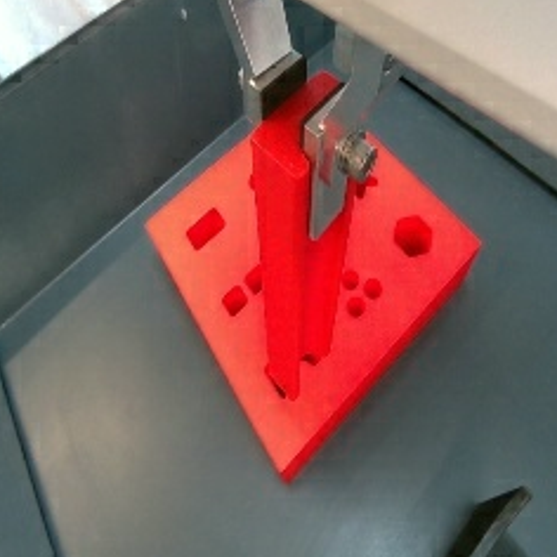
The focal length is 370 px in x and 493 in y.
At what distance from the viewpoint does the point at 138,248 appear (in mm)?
421

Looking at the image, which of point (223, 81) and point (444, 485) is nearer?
point (444, 485)

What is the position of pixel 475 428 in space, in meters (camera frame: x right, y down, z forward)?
(0.167, 0.095, 0.311)

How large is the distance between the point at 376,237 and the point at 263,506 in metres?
0.20

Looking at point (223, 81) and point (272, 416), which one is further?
point (223, 81)

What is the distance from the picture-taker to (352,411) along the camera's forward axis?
32.7cm

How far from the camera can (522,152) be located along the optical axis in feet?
1.31

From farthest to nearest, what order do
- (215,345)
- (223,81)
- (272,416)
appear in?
(223,81) > (215,345) > (272,416)

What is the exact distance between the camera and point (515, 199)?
1.290 feet

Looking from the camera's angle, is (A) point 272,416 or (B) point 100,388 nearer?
(A) point 272,416

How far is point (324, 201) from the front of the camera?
0.442 feet

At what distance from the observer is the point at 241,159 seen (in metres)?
0.39

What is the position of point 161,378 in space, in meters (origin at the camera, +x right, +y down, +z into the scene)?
(-0.113, 0.073, 0.358)

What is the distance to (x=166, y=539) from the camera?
30.4 centimetres

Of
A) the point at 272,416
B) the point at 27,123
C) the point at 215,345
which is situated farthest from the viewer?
the point at 27,123

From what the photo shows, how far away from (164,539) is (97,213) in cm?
27.2

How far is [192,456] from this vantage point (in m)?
0.33

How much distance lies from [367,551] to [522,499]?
0.12 meters

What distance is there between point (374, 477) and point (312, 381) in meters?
0.08

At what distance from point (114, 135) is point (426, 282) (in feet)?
1.11

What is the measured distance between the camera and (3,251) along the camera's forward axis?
0.38m

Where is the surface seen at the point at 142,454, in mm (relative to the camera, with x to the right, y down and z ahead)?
(-122, 119, 332)

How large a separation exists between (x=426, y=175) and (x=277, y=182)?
339 millimetres
